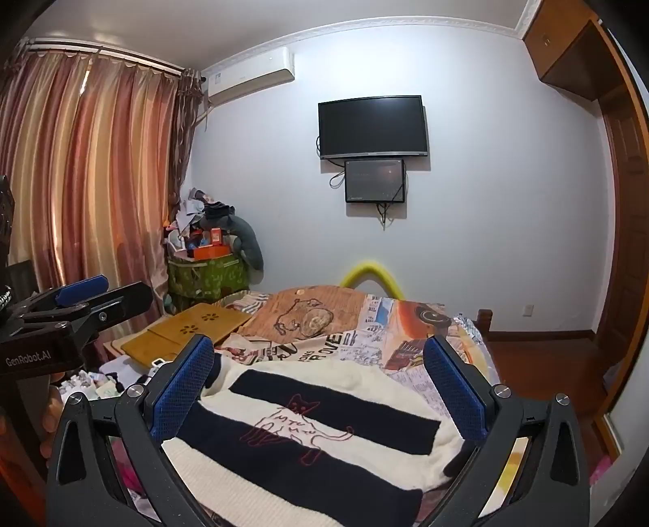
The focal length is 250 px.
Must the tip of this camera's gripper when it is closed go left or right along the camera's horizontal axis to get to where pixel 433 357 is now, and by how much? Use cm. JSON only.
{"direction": "right", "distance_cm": 5.5}

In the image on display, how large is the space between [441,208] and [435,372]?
1645mm

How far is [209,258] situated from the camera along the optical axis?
168.0 cm

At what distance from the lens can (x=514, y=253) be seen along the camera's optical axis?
4.409ft

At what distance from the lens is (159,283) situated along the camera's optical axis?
175.8cm

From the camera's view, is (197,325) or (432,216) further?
(432,216)

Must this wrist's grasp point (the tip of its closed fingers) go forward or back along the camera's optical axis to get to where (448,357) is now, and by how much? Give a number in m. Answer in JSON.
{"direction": "back", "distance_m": 0.033}

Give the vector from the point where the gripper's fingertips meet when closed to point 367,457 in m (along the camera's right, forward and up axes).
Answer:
(0.073, 0.157, -0.238)

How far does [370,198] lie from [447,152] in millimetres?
643

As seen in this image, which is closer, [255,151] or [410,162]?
[410,162]

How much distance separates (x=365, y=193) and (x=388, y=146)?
0.358 meters

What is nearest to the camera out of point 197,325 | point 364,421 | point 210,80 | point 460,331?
point 364,421

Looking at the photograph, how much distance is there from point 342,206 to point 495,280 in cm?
123.1

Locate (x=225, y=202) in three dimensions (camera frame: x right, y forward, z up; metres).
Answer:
(-0.815, 2.074, 0.600)

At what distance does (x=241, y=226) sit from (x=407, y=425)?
177.1 cm

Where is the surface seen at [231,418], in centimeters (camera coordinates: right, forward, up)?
(-14.8, 35.9, -25.6)

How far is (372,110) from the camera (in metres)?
1.419

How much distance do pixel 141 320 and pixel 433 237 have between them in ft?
7.131

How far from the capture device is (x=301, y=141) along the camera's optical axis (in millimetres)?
1718

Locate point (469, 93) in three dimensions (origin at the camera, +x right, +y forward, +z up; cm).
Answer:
(108.2, 118.9, 124.5)

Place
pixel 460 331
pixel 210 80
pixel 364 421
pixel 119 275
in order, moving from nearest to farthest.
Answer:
pixel 364 421 < pixel 460 331 < pixel 119 275 < pixel 210 80

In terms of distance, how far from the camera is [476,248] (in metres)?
1.448

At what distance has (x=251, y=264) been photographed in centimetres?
198.1

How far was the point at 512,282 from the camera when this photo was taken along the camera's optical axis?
4.552 ft

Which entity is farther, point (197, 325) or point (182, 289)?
point (182, 289)

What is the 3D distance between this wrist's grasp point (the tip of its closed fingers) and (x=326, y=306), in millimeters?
850

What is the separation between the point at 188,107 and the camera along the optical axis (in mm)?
1818
